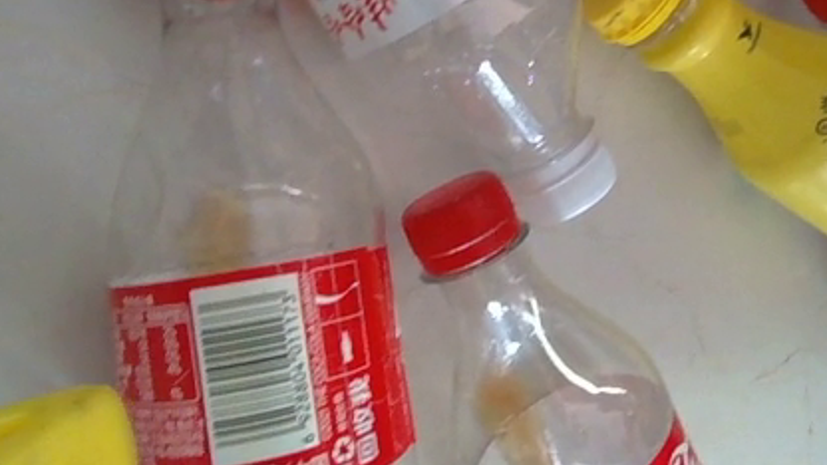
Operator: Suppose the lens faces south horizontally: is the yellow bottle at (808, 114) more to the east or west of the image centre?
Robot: West
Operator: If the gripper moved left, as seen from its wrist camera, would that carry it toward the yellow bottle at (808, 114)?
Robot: No
